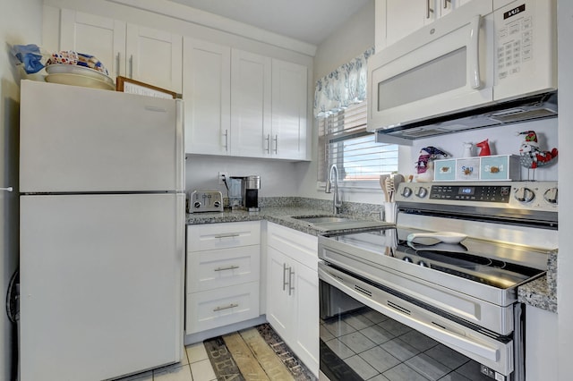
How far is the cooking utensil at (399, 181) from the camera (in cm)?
156.7
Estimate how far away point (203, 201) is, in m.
2.150
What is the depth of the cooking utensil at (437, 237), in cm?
113.8
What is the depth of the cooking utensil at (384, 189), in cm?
161.8
